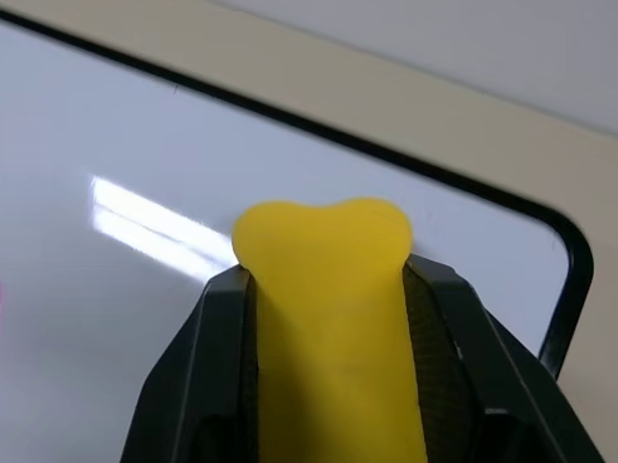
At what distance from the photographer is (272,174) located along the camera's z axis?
129 mm

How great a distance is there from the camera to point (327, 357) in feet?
0.30

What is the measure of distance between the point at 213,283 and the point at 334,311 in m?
0.02

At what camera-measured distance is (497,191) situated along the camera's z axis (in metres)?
0.13

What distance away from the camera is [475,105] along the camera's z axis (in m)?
0.14

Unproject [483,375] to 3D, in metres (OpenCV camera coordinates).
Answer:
(0.023, 0.019, 0.067)

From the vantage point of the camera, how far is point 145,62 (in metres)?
0.14

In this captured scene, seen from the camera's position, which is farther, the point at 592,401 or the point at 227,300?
the point at 592,401

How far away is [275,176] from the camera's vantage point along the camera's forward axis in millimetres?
129

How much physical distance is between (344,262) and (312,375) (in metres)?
0.02

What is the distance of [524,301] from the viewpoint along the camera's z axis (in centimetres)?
11.6

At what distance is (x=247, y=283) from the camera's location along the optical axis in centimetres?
8.7

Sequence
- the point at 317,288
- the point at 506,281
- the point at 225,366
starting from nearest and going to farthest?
the point at 225,366 < the point at 317,288 < the point at 506,281

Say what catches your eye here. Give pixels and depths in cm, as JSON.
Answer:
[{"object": "eraser", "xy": [335, 345], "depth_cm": 9.3}]

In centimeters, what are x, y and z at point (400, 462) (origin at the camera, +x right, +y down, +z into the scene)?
(1.6, 4.0, 8.8)

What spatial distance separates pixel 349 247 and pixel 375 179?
3.7 cm

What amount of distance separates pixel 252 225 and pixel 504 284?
61 mm

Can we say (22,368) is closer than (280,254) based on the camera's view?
No
